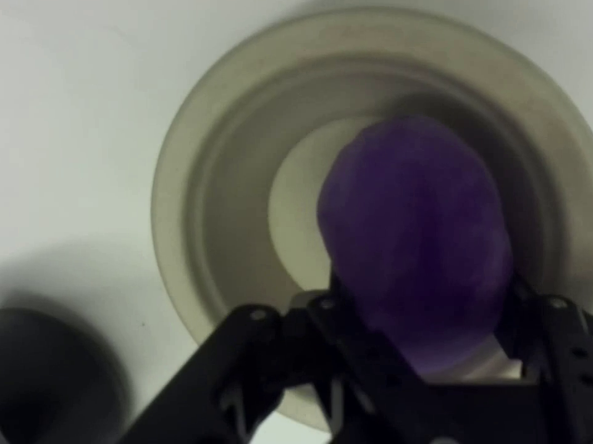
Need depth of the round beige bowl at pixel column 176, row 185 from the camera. 0.165 meters
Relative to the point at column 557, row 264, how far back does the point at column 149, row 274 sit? 0.091 meters
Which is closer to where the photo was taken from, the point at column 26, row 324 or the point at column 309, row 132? the point at column 309, row 132
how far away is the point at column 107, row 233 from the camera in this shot 0.232 meters
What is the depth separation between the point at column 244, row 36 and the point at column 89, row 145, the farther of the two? 0.038 meters
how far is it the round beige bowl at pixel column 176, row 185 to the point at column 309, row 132 0.052 meters
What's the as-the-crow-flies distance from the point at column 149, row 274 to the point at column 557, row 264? 0.183 meters
